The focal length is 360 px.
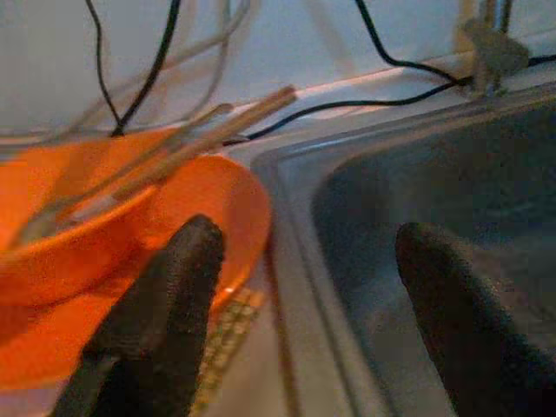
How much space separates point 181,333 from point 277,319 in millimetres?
106

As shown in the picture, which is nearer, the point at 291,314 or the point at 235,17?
the point at 291,314

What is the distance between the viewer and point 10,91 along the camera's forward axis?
1.082ft

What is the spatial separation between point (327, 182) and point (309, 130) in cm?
10.3

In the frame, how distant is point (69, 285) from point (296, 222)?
13.9 cm

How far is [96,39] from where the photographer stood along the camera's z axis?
1.033ft

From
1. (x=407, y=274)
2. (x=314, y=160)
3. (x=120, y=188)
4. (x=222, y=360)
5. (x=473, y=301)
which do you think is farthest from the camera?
(x=314, y=160)

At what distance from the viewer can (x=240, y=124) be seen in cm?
17.5

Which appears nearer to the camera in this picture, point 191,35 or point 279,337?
point 279,337

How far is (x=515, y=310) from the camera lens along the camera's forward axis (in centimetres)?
6.0

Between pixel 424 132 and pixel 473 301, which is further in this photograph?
pixel 424 132

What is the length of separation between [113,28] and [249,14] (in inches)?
4.93

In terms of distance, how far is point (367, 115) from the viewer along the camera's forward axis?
1.237ft

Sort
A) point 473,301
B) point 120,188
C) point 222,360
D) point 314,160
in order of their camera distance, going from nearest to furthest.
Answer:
1. point 473,301
2. point 222,360
3. point 120,188
4. point 314,160

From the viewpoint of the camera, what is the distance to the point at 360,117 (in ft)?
1.228

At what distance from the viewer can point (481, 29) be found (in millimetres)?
317

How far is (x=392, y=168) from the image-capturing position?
334 mm

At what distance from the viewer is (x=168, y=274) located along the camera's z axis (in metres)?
0.071

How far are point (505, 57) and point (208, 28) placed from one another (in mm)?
283

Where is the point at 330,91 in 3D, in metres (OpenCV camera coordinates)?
(0.052, -0.132, 0.386)

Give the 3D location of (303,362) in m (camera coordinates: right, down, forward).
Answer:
(0.008, 0.062, 0.144)

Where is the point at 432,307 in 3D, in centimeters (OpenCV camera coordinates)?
(3.5, 2.3, 8.1)

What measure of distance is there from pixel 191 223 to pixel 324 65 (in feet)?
1.084
